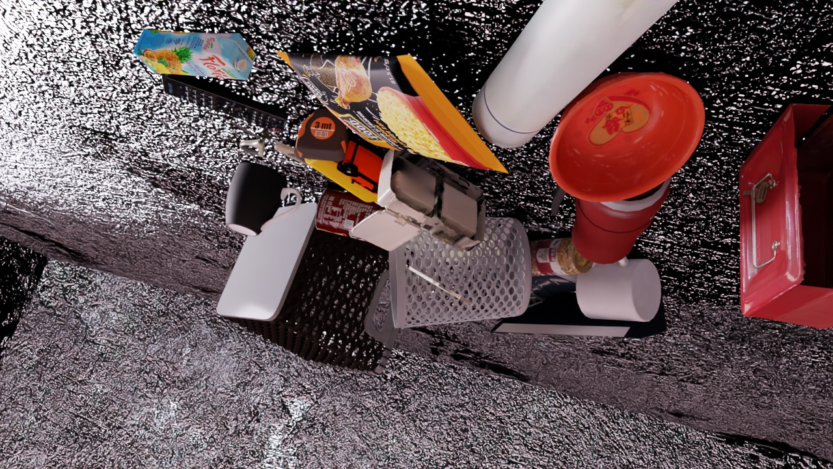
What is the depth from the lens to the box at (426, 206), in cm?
73.0
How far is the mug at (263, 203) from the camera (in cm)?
96.0
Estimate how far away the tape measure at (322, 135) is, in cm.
70.9
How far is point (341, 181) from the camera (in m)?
0.797
